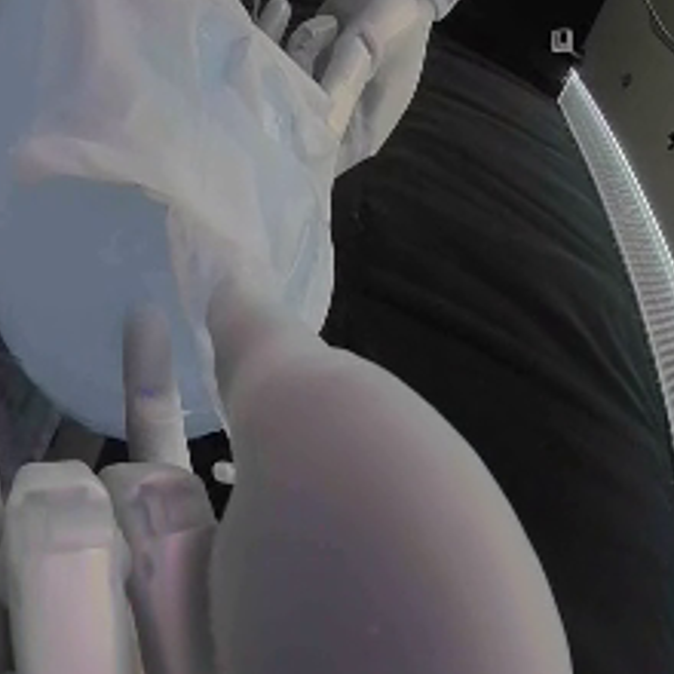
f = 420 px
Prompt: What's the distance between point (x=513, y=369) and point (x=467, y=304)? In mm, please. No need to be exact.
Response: 186

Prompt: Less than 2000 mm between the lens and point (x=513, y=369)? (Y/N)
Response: Y

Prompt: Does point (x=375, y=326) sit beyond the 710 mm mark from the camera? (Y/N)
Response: Y

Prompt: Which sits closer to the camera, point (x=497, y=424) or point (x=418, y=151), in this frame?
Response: point (x=497, y=424)

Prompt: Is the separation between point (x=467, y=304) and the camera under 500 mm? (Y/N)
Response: N

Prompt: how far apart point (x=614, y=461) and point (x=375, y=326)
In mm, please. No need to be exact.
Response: 782

